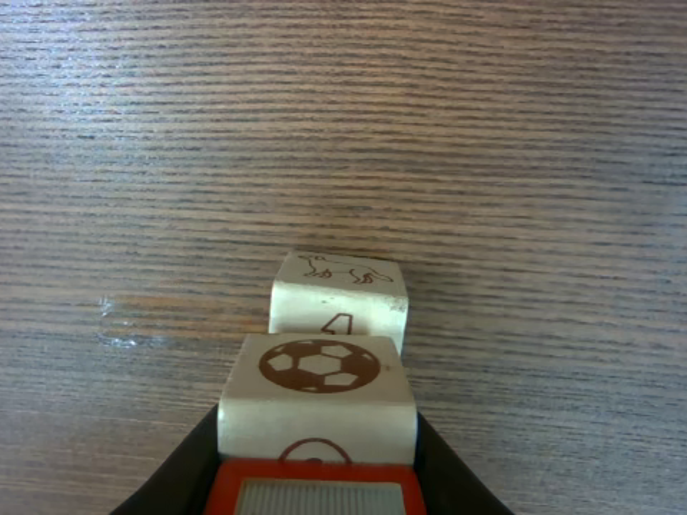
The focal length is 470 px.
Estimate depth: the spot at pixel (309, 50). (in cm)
11.6 centimeters

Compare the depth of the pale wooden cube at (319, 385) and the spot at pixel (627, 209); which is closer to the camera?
The pale wooden cube at (319, 385)

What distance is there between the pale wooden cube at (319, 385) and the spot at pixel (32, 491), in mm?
150 millimeters

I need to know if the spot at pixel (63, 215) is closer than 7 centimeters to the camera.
No

